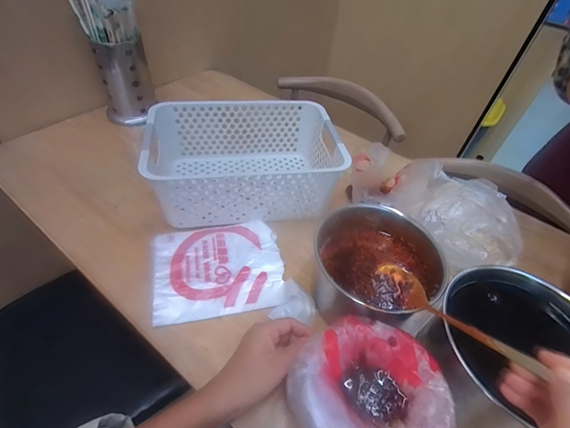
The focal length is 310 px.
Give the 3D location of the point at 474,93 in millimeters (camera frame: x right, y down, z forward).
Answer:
(731, -463, 1211)

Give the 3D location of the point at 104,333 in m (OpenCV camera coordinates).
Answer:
(-0.485, 0.320, 0.843)

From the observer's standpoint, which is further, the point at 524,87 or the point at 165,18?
the point at 524,87

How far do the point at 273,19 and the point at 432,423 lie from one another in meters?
1.211

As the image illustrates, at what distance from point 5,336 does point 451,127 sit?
1.567 meters

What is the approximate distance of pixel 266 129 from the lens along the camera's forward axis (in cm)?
61.1

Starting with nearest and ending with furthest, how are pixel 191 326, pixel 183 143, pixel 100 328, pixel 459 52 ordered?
pixel 191 326, pixel 183 143, pixel 100 328, pixel 459 52

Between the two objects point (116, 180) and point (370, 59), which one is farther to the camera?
point (370, 59)

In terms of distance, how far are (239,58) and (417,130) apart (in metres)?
0.800

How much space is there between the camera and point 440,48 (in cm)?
121.3

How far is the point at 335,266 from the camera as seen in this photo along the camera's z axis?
1.345 feet

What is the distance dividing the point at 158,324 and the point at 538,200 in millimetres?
769

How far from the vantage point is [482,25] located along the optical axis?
112.3 centimetres

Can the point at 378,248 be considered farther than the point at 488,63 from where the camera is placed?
No

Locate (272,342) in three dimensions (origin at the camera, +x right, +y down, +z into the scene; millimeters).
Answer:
(-14, 138, 338)

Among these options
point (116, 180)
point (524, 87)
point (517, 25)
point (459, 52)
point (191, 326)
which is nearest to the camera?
point (191, 326)

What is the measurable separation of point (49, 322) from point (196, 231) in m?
0.552

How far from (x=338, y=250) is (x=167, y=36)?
0.758 m

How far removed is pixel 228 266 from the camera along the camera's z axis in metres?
0.462

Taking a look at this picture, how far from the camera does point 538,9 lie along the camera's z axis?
1009 mm

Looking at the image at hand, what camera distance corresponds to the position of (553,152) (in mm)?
690

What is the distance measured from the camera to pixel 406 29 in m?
1.223

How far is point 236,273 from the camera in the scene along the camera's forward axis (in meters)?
0.452
